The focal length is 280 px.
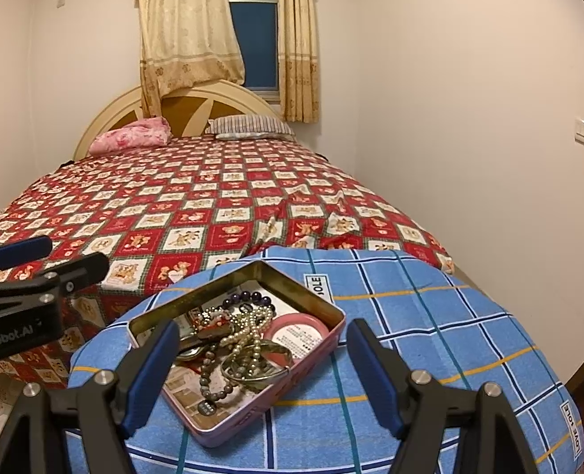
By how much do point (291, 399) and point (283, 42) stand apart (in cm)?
240.6

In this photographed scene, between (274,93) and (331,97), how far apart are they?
51.8 cm

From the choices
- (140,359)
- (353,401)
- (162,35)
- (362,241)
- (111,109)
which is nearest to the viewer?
(140,359)

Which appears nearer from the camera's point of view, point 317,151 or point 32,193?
point 32,193

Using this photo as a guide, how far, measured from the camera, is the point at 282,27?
1798mm

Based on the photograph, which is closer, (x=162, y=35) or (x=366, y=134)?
(x=162, y=35)

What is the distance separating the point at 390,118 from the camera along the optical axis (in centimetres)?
187.5

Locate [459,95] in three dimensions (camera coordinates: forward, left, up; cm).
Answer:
(117.2, -96.5, 79.6)

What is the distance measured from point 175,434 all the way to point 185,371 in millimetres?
74

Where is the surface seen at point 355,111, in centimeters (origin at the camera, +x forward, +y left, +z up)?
(233.2, -61.7, 117.0)

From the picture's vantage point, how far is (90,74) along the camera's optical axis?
1.539 metres

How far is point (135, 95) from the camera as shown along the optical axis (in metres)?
1.743

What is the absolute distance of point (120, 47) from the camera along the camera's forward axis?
1.528 meters

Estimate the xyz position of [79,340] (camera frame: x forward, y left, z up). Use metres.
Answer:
(0.444, 0.473, -0.231)

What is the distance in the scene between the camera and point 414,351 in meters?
0.293

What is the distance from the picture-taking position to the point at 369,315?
350 millimetres

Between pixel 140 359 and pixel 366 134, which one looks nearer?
pixel 140 359

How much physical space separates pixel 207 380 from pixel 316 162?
116.7 centimetres

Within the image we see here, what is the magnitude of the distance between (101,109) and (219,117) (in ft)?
3.443

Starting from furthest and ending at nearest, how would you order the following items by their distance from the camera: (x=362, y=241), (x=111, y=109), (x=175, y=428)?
1. (x=111, y=109)
2. (x=362, y=241)
3. (x=175, y=428)

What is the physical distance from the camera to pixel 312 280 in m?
0.406

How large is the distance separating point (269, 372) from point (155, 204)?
60.2 centimetres

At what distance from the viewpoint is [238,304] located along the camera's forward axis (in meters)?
0.348
